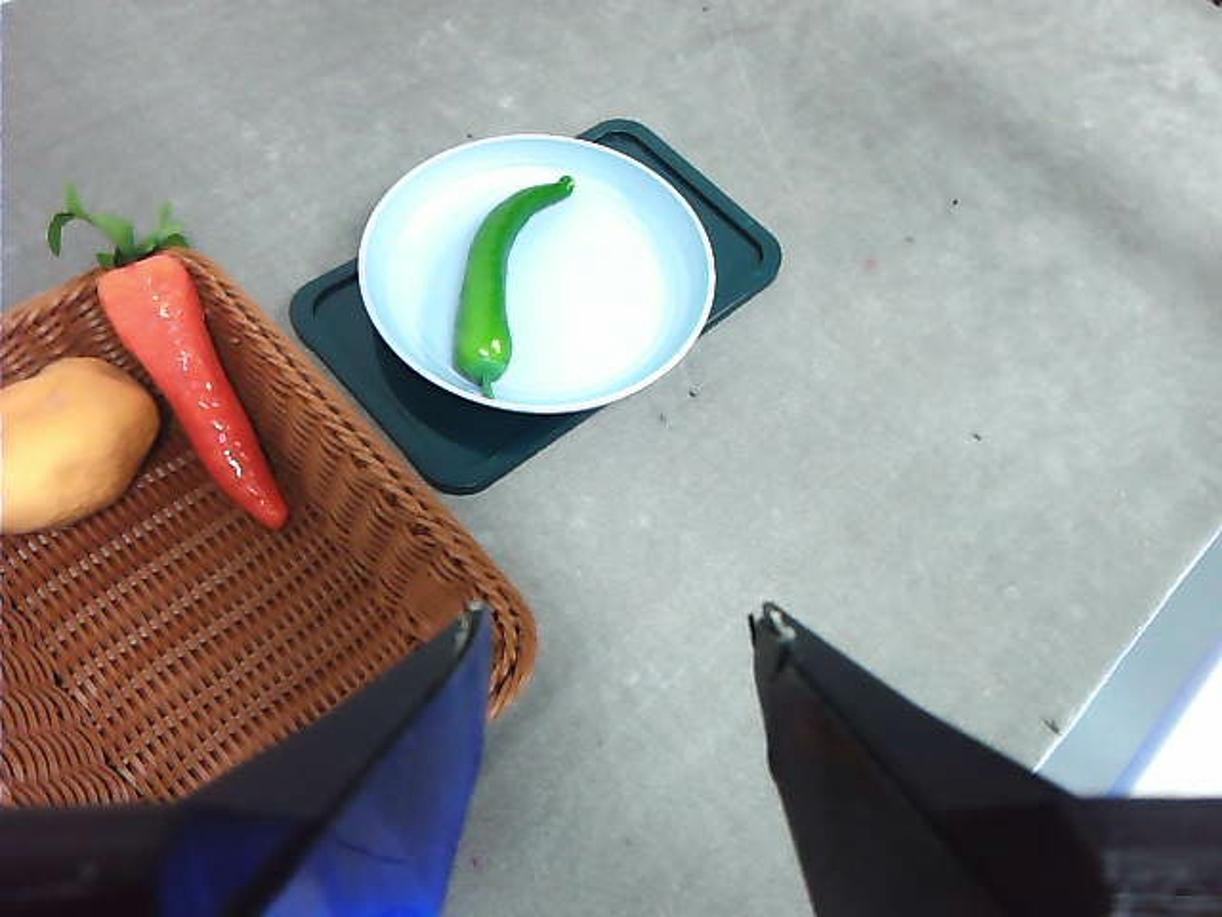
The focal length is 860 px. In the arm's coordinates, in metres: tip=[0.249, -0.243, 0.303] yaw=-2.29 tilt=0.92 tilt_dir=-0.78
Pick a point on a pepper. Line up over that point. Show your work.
Pepper: pixel (482, 329)
Spot straight below the gripper: (577, 894)
Offset right in the image ≈ -0.058 m
Offset up in the image ≈ 0.262 m
Image right, in the arm's axes = (cos(yaw), sin(yaw)) = (cos(-2.29), sin(-2.29)) = (-0.659, -0.752)
Image up, in the arm's axes = (-sin(yaw), cos(yaw)) = (0.752, -0.659)
Move = offset right · image right + offset up · image up = -0.058 · (-0.659, -0.752) + 0.262 · (0.752, -0.659) = (0.235, -0.129) m
New position = tip + move = (0.249, -0.243) + (0.235, -0.129) = (0.484, -0.372) m
Distance to move = √(0.235² + (-0.129)²) = 0.268 m
Lined up to begin with (within 0.02 m)? 0.268 ≥ 0.02, so no
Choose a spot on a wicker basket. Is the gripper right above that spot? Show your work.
Wicker basket: pixel (176, 635)
Spot straight below the gripper: (577, 894)
Offset right in the image ≈ -0.180 m
Offset up in the image ≈ 0.101 m
Image right, in the arm's axes = (cos(yaw), sin(yaw)) = (cos(-2.29), sin(-2.29)) = (-0.659, -0.752)
Image up, in the arm's axes = (-sin(yaw), cos(yaw)) = (0.752, -0.659)
Move = offset right · image right + offset up · image up = -0.180 · (-0.659, -0.752) + 0.101 · (0.752, -0.659) = (0.195, 0.069) m
New position = tip + move = (0.249, -0.243) + (0.195, 0.069) = (0.444, -0.174) m
Distance to move = √(0.195² + 0.069²) = 0.207 m
Lined up (within 0.02 m)? 0.207 ≥ 0.02, so no
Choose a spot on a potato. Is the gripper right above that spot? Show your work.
Potato: pixel (79, 421)
Spot straight below the gripper: (577, 894)
Offset right in the image ≈ -0.221 m
Offset up in the image ≈ 0.175 m
Image right, in the arm's axes = (cos(yaw), sin(yaw)) = (cos(-2.29), sin(-2.29)) = (-0.659, -0.752)
Image up, in the arm's axes = (-sin(yaw), cos(yaw)) = (0.752, -0.659)
Move = offset right · image right + offset up · image up = -0.221 · (-0.659, -0.752) + 0.175 · (0.752, -0.659) = (0.277, 0.051) m
New position = tip + move = (0.249, -0.243) + (0.277, 0.051) = (0.526, -0.192) m
Distance to move = √(0.277² + 0.051²) = 0.282 m
Lined up (within 0.02 m)? 0.282 ≥ 0.02, so no
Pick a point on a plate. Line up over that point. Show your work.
Plate: pixel (613, 277)
Spot straight below the gripper: (577, 894)
Offset right in the image ≈ 0.014 m
Offset up in the image ≈ 0.330 m
Image right, in the arm's axes = (cos(yaw), sin(yaw)) = (cos(-2.29), sin(-2.29)) = (-0.659, -0.752)
Image up, in the arm's axes = (-sin(yaw), cos(yaw)) = (0.752, -0.659)
Move = offset right · image right + offset up · image up = 0.014 · (-0.659, -0.752) + 0.330 · (0.752, -0.659) = (0.239, -0.228) m
New position = tip + move = (0.249, -0.243) + (0.239, -0.228) = (0.488, -0.471) m
Distance to move = √(0.239² + (-0.228)²) = 0.330 m
Lined up to begin with (within 0.02 m)? 0.330 ≥ 0.02, so no
